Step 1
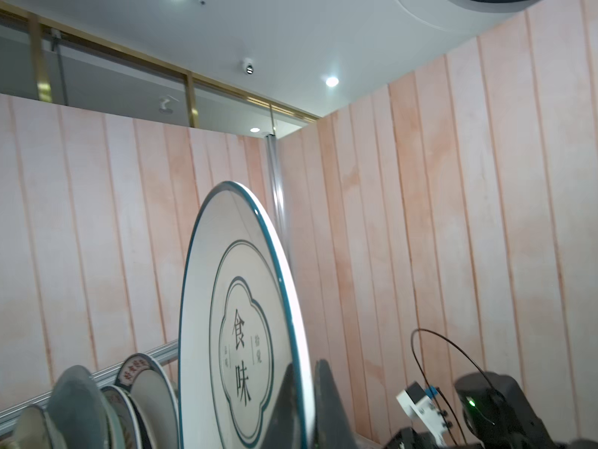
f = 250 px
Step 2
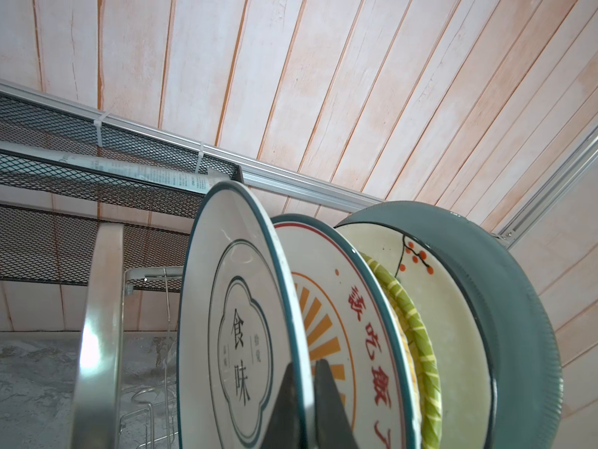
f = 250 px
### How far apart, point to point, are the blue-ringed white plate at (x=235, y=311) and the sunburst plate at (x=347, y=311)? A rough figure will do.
7 cm

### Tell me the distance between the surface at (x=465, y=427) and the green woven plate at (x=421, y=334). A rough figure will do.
5 cm

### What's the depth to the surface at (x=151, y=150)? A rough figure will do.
32 cm

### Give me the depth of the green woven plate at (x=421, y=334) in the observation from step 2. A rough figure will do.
14 cm

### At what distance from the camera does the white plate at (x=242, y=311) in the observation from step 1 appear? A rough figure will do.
15 cm

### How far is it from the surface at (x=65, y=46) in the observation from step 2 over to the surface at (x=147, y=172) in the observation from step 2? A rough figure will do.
17 cm

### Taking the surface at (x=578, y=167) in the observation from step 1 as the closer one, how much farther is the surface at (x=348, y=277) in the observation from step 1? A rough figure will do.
34 cm

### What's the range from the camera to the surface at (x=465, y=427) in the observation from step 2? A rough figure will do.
13 cm

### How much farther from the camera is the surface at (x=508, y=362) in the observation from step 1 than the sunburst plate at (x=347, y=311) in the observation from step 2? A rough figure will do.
40 cm

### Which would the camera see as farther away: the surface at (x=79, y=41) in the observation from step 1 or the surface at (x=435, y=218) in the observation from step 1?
The surface at (x=79, y=41) in the observation from step 1

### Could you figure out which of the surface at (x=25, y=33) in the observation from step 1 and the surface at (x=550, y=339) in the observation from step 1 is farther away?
The surface at (x=25, y=33) in the observation from step 1

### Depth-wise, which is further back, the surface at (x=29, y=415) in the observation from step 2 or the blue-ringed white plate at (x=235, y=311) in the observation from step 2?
The surface at (x=29, y=415) in the observation from step 2

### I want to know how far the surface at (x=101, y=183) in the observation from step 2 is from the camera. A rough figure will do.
23 cm

